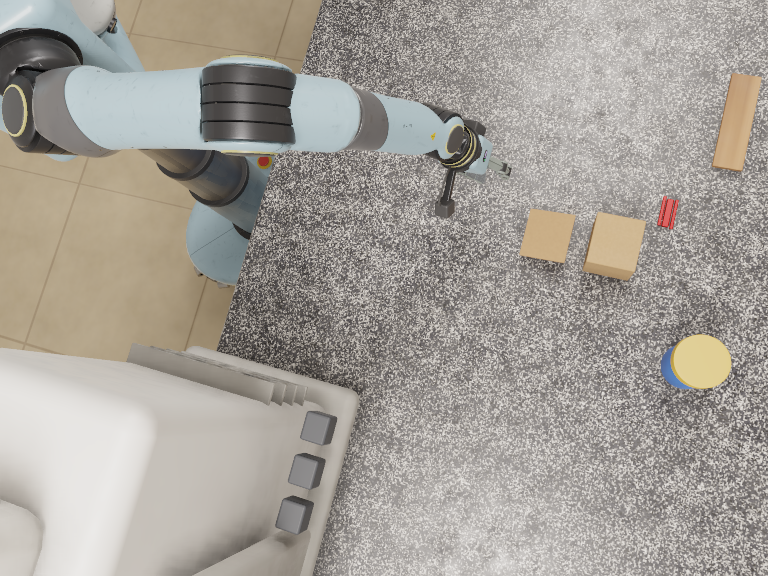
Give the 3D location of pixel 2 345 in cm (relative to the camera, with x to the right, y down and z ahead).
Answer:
(-135.4, 20.4, 233.4)

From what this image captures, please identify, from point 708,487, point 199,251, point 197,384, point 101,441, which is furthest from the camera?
point 199,251

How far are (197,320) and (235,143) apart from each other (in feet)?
5.38

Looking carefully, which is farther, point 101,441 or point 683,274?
point 683,274

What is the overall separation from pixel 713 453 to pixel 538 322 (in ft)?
1.17

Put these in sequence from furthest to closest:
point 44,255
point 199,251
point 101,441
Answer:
point 44,255
point 199,251
point 101,441

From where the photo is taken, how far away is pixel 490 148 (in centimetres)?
100.6

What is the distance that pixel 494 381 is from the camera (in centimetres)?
118.4

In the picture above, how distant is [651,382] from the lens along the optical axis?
113.1 centimetres

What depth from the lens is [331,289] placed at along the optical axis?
1.28 meters

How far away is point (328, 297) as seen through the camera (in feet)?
4.19

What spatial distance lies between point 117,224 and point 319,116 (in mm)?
1857

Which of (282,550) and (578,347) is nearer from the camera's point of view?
(282,550)

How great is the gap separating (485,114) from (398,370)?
0.52 meters

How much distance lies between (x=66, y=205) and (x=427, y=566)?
75.17 inches

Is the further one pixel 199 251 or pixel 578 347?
pixel 199 251

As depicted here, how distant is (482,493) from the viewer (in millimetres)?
1154

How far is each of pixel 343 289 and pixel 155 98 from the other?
0.64 m

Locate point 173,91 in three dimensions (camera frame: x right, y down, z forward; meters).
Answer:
(-0.218, -0.203, 0.680)

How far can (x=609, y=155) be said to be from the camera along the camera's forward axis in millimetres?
1215

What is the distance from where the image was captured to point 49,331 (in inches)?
90.77

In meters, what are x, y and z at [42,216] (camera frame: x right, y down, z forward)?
(-1.245, -0.261, 2.397)

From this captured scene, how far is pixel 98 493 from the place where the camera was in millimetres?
604
